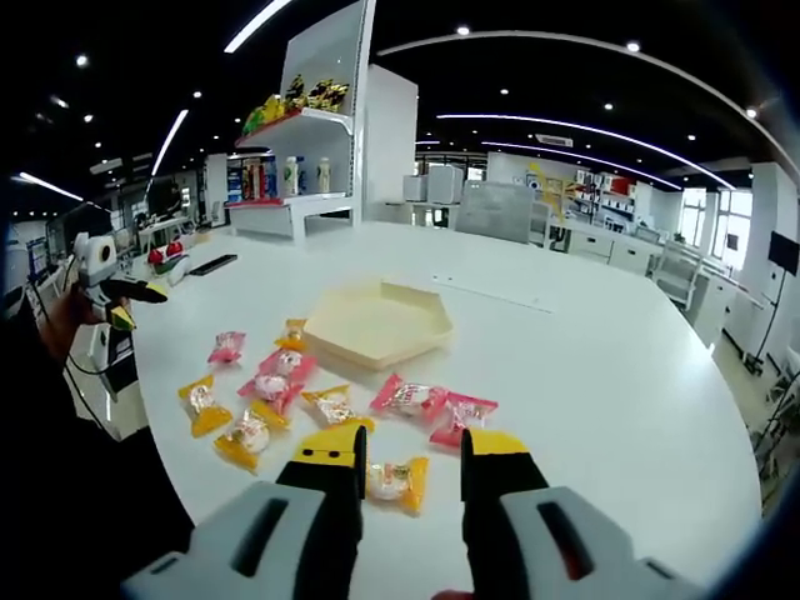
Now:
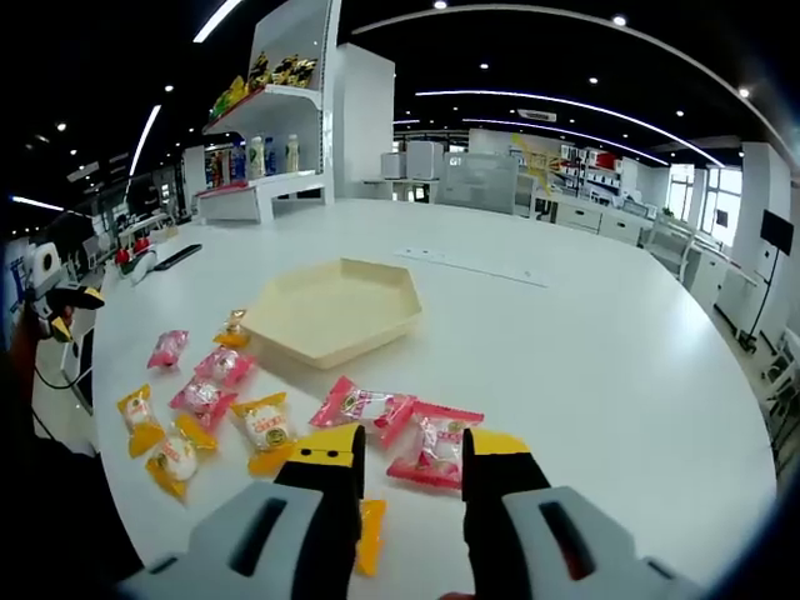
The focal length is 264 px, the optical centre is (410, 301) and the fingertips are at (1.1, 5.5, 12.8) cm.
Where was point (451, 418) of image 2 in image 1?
[475, 404]
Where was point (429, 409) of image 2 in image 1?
[458, 397]
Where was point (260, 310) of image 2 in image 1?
[320, 321]
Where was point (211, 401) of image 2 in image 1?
[283, 390]
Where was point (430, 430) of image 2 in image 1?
[461, 410]
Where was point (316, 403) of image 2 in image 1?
[371, 393]
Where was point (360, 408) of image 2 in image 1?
[410, 395]
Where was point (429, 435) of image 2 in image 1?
[460, 413]
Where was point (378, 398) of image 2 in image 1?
[423, 388]
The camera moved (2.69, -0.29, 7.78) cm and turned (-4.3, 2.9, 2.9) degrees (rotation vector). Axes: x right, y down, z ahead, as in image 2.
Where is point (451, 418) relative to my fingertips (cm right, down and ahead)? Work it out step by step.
Match in image 1: (475, 404)
Lens distortion: small
With the camera's turn undone = (475, 404) rotated by (4.3, -2.9, -2.9) degrees = (464, 378)
Parallax in y = 378 − 418 = -40 px
Pixels from centre = 378 − 301 = 77 px
Depth = (focal length × move down − pixels from centre × move ahead) ÷ parallax = (264 × (-0.29) − 77 × 7.78) ÷ (-40) = (-76.56 − 599.06) ÷ (-40) = -675.62 ÷ (-40) = 16.9 cm
Right of the camera ≈ 2.9 cm
Down from the camera ≈ 8.2 cm
Offset = (right, down, depth) − fingertips = (2.9, 8.2, 16.9) − (1.1, 5.5, 12.8) = (1.8, 2.7, 4.1) cm
Between the fingers? no
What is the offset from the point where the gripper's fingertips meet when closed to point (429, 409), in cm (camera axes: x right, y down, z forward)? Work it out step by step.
Match in image 1: (458, 397)
Lens distortion: small
With the camera's turn undone = (458, 397) rotated by (4.3, -2.9, -2.9) degrees = (447, 372)
Parallax in y = 372 − 409 = -37 px
Pixels from centre = 372 − 301 = 71 px
Depth = (focal length × move down − pixels from centre × move ahead) ÷ parallax = (264 × (-0.29) − 71 × 7.78) ÷ (-37) = (-76.56 − 552.38) ÷ (-37) = -628.94 ÷ (-37) = 17.0 cm
Right of the camera ≈ 1.3 cm
Down from the camera ≈ 7.4 cm
Offset = (right, down, depth) − fingertips = (1.3, 7.4, 17.0) − (1.1, 5.5, 12.8) = (0.2, 1.9, 4.2) cm
Between the fingers? no
